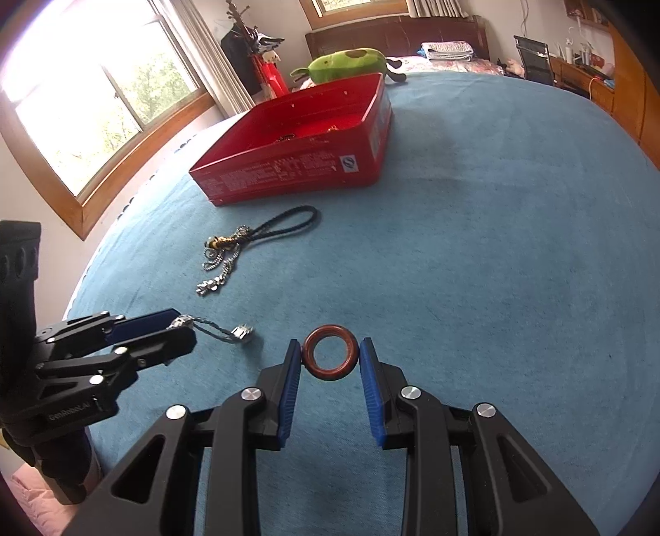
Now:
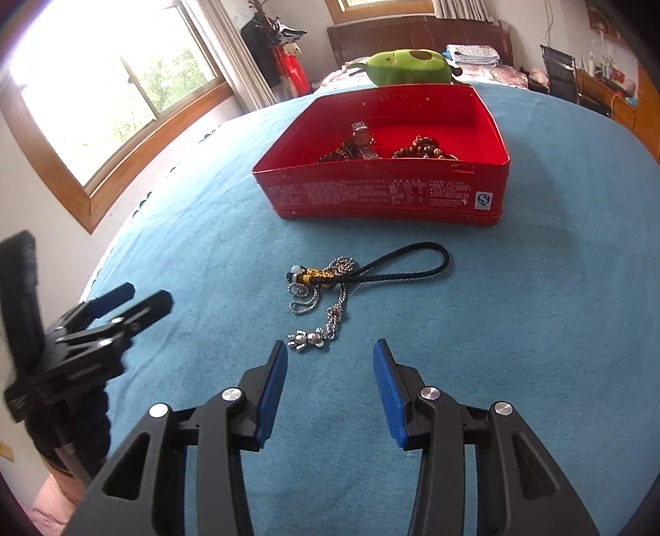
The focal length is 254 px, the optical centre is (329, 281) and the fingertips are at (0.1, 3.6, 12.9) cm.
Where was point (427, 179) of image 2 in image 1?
[297, 155]
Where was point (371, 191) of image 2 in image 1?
[263, 173]
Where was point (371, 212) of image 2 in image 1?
[272, 191]
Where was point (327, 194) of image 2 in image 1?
[237, 181]
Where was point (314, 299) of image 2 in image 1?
[218, 258]
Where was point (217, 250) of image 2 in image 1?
[169, 235]
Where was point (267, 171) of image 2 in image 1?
[196, 170]
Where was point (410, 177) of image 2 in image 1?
[285, 156]
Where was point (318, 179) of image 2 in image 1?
[227, 170]
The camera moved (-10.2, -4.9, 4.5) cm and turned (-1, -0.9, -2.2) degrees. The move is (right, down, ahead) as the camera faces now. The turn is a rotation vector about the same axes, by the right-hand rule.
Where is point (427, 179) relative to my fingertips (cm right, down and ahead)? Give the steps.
Same point in image 1: (297, 155)
Lens distortion: too large to triangulate
Depth: about 18.2 cm
Right of the camera: about 7.9 cm
Down from the camera: about -8.2 cm
Offset = (right, down, depth) - fingertips = (7.9, -8.2, 18.2) - (0.1, 3.6, 12.9) = (7.8, -11.8, 5.3) cm
Between the fingers? no
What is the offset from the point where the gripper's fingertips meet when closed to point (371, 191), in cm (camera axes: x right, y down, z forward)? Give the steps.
Same point in image 1: (263, 173)
Lens distortion: too large to triangulate
Depth: about 21.2 cm
Right of the camera: about 3.7 cm
Down from the camera: about -8.0 cm
Offset = (right, down, depth) - fingertips = (3.7, -8.0, 21.2) - (0.1, 3.6, 12.9) = (3.6, -11.6, 8.3) cm
Between the fingers? no
